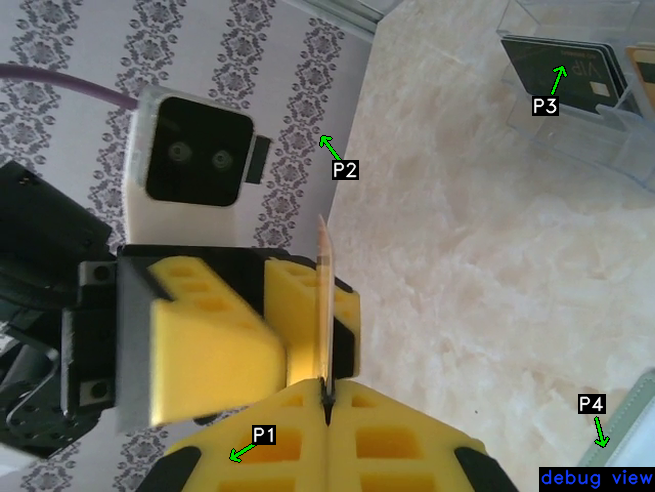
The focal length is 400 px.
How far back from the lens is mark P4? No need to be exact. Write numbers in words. Twenty-two centimetres.
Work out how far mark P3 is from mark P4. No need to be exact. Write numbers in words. Twenty-one centimetres.
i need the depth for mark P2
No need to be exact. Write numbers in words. Seventy-four centimetres.
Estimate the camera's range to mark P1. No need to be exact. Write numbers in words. Six centimetres.
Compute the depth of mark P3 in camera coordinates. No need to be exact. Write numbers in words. Twenty-three centimetres.
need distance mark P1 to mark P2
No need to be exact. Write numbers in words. Seventy-two centimetres.
